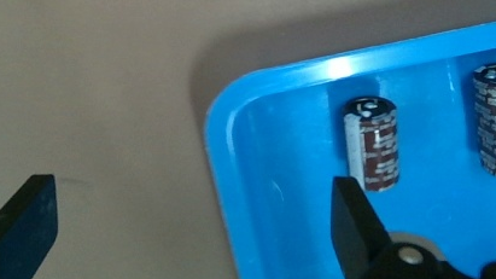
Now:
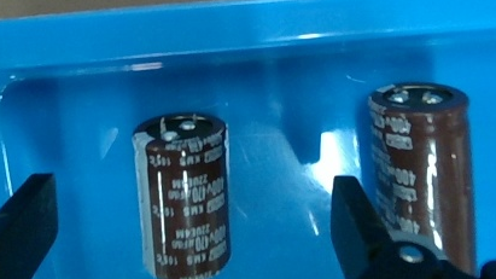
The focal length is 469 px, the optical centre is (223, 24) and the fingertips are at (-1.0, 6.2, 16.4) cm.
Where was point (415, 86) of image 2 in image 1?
out of view
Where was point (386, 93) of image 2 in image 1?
[482, 73]
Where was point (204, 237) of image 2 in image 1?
[391, 166]
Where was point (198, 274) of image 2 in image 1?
[388, 185]
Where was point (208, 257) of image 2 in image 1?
[393, 176]
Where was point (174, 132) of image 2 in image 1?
[367, 111]
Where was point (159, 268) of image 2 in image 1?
[367, 185]
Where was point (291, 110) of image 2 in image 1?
[425, 88]
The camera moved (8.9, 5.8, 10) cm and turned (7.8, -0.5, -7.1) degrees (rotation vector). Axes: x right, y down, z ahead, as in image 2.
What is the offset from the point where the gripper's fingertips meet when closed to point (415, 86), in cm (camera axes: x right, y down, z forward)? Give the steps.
In image 1: out of view, so can't triangulate
Depth by eye: about 15.6 cm
Right of the camera = (x - centre x) * depth / focal length = (415 - 223) * 15.6 / 469 = 6.4 cm
Down from the camera = (y - centre y) * depth / focal length = (86 - 24) * 15.6 / 469 = 2.1 cm
From the fingertips = (right, down, depth) - fingertips = (6.4, 2.1, 15.6) - (-1.0, 6.2, 16.4) = (7.4, -4.1, -0.8) cm
Would the fingertips close on that exact spot? no
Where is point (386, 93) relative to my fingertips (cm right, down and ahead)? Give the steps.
In image 1: (482, 73)
Lens distortion: small
Corrected for the turn = (482, 73) rotated by (-7.8, 0.5, 7.1) degrees = (483, 173)
Parallax in x = 483 - 386 = 97 px
Pixels from centre = 483 - 223 = 260 px
Depth = (focal length * move right - pixels from centre * move ahead) / parallax = (469 * 8.9 - 260 * 10) / 97 = (4174.1 - 2600) / 97 = 1574.1 / 97 = 16.2 cm
Right of the camera = (x - centre x) * depth / focal length = (386 - 223) * 16.2 / 469 = 5.6 cm
Down from the camera = (y - centre y) * depth / focal length = (93 - 24) * 16.2 / 469 = 2.4 cm
From the fingertips = (right, down, depth) - fingertips = (5.6, 2.4, 16.2) - (-1.0, 6.2, 16.4) = (6.6, -3.8, -0.2) cm
Would the fingertips close on that exact spot? no
